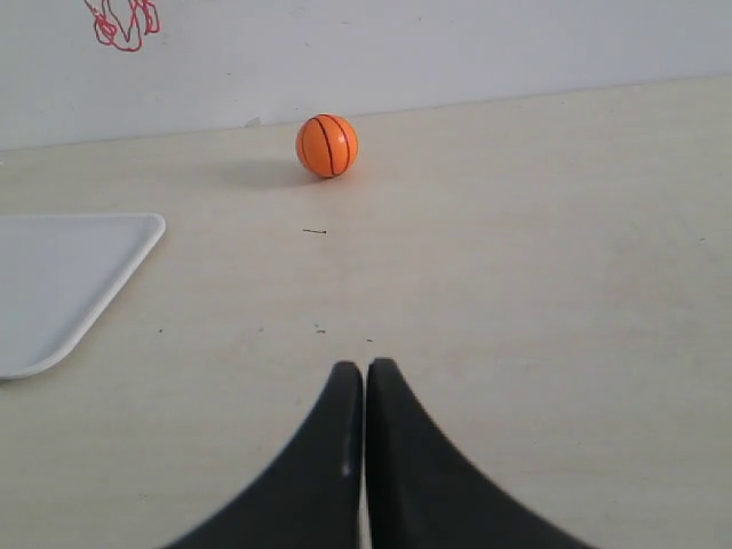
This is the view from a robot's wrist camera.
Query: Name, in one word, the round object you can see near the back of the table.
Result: Ball
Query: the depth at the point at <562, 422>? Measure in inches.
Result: 11.5
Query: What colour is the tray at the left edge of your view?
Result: White or light grey
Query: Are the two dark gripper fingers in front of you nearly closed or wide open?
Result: Nearly closed
